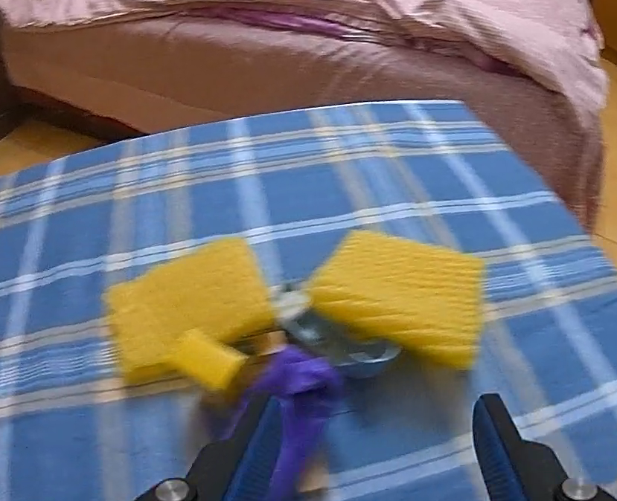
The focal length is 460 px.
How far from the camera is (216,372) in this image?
157 mm

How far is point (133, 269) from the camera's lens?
24.9 centimetres

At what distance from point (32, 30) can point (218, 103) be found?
816 mm

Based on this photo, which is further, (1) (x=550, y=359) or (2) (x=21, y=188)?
(2) (x=21, y=188)

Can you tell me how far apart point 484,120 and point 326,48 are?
32.3 centimetres

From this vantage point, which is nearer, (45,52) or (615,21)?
(45,52)

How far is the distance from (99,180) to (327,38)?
64.1 cm

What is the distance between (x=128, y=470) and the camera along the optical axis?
0.17 metres

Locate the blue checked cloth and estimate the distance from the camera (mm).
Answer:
(16, 330), 218 mm

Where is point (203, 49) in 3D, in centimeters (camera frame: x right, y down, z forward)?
(-24.0, -43.5, 91.3)

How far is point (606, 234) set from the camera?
1098mm

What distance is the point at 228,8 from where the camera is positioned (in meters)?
0.90

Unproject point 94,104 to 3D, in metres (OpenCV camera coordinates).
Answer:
(-0.653, -0.439, 1.219)

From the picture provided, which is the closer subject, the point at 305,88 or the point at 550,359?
the point at 550,359

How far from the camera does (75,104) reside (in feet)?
4.17

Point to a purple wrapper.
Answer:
(299, 411)

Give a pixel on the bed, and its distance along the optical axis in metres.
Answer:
(283, 10), 0.850 metres

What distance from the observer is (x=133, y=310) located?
20.9cm

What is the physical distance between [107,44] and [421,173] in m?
1.08

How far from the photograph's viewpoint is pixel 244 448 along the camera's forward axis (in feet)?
0.29
